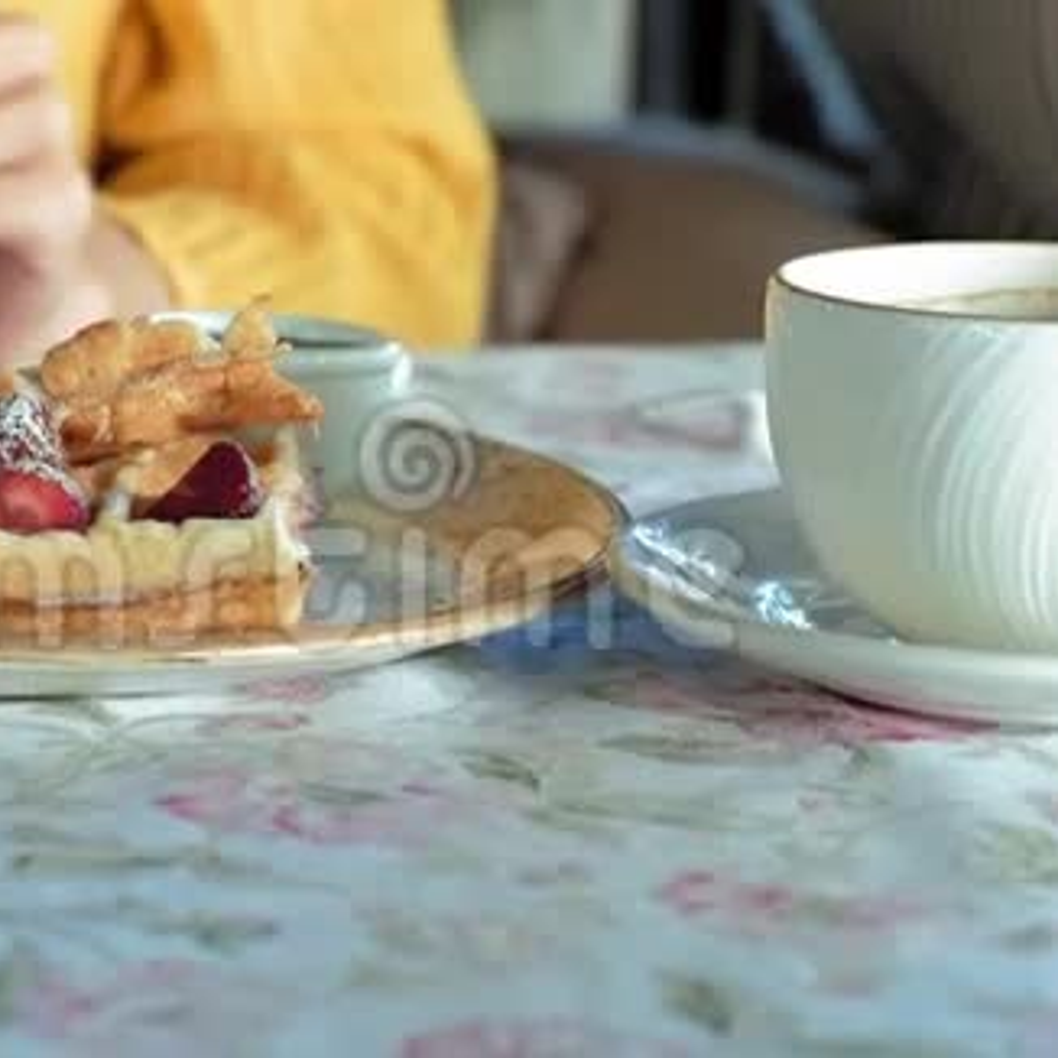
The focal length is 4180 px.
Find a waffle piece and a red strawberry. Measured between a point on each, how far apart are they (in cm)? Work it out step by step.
Waffle piece: pixel (34, 572), depth ~ 81.9 cm
Red strawberry: pixel (212, 488), depth ~ 85.2 cm
Difference in the image plane ~ 3.9 cm
Depth difference = 85.2 - 81.9 = 3.3 cm
Distance = sqrt(difference in the image plane**2 + depth difference**2) = sqrt(3.9**2 + 3.3**2) = 5.1 cm
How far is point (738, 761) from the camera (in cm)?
78.6
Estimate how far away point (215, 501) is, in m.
0.849
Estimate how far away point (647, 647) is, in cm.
85.8
